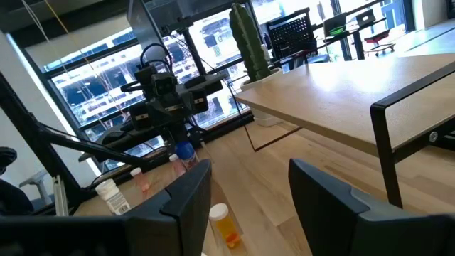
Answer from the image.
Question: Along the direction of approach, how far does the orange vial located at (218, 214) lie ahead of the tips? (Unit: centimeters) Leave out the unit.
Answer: 15.1

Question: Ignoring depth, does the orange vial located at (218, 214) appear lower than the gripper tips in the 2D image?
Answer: Yep.

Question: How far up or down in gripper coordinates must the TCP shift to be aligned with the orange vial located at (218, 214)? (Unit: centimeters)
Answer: 15.8 down

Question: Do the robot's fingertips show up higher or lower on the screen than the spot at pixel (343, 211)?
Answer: Higher.

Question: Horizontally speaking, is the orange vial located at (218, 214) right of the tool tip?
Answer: Nope.

